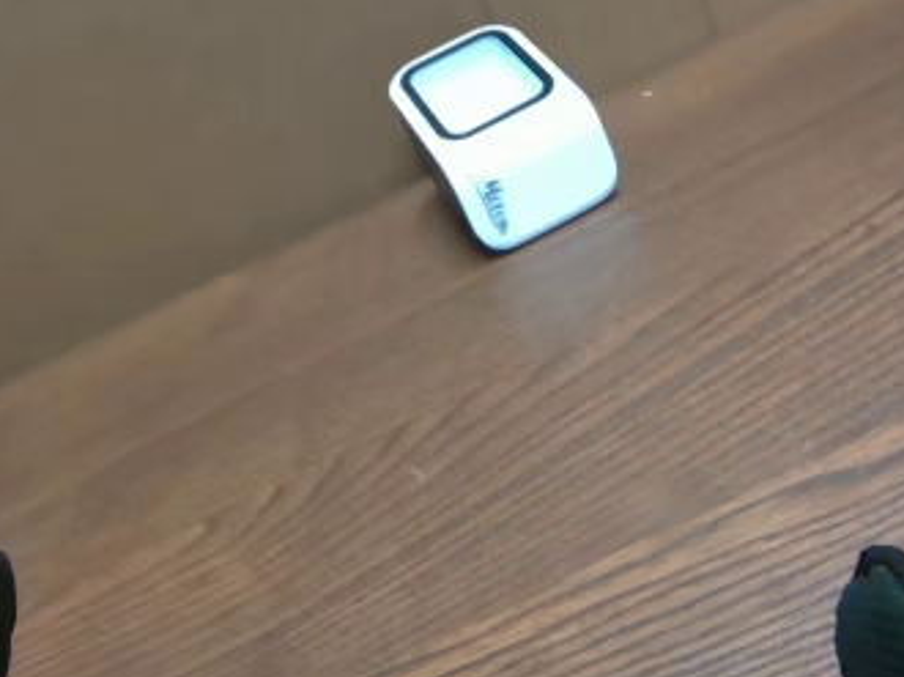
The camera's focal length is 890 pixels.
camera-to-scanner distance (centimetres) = 47.9
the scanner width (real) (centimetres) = 9.4
